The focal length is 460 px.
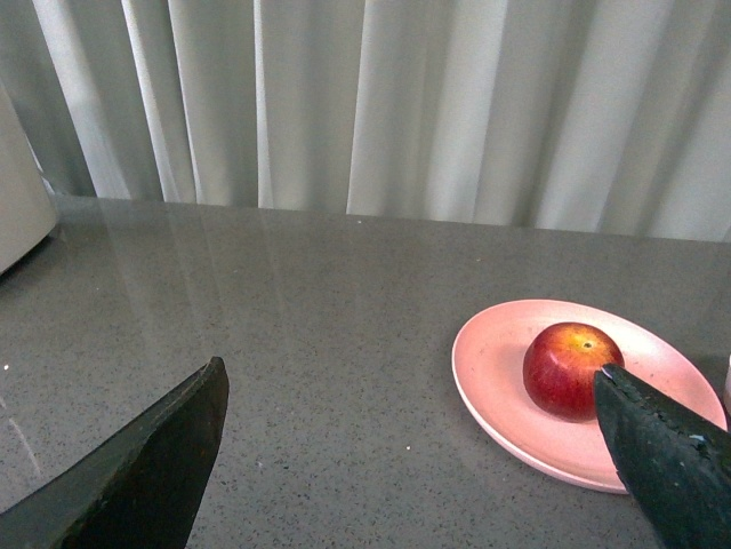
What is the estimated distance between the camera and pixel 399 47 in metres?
0.607

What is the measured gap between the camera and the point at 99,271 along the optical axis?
606 millimetres

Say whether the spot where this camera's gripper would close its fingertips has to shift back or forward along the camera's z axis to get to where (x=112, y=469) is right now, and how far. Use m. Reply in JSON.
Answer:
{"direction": "back", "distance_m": 0.035}

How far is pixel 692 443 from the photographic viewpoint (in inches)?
2.86

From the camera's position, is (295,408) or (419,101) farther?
(419,101)

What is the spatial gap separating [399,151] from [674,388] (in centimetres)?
47.3

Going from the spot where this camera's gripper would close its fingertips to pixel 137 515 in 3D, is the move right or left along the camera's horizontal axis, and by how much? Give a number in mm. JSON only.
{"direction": "left", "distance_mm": 44}

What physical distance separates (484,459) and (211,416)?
1.033ft

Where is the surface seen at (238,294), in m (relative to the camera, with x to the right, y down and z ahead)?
(-0.154, 0.016, 0.557)

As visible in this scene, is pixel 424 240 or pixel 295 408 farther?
pixel 424 240

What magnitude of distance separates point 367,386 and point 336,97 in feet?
1.473

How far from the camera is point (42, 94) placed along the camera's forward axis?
73.3 cm

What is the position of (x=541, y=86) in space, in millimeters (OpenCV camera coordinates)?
(241, -264, 614)

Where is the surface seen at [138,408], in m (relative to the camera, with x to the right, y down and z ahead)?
(-0.200, 0.113, 0.401)

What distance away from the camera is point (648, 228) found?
0.725m

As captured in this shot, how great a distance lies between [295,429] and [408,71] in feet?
1.638

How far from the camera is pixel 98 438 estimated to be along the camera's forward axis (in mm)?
374

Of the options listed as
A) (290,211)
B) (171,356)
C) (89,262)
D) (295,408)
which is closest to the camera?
(295,408)

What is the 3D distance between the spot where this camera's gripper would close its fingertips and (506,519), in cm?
27.4

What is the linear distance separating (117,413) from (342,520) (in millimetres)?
223

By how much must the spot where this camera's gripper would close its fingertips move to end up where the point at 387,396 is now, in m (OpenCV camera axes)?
(0.012, 0.083, 0.312)

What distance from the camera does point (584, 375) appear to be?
35.0 centimetres

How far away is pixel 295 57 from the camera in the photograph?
0.630 metres

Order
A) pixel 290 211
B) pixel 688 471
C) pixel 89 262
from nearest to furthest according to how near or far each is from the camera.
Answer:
pixel 688 471
pixel 89 262
pixel 290 211

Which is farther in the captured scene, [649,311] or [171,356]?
[649,311]

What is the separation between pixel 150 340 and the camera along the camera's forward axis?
0.482m

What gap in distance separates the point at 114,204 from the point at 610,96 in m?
0.806
